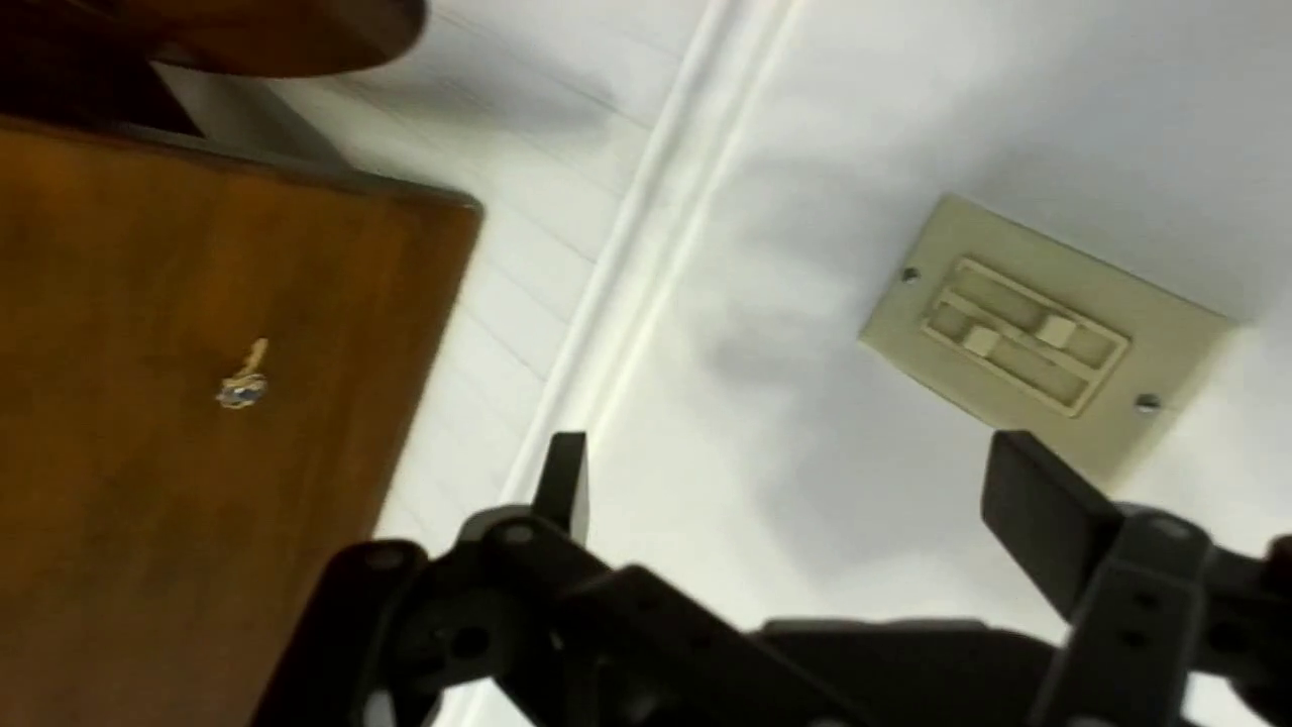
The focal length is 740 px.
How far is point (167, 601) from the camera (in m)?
0.544
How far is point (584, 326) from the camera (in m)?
0.485
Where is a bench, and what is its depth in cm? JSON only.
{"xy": [203, 526], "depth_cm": 52.9}
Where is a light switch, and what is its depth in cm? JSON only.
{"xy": [1025, 338], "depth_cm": 27.7}
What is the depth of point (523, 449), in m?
0.537
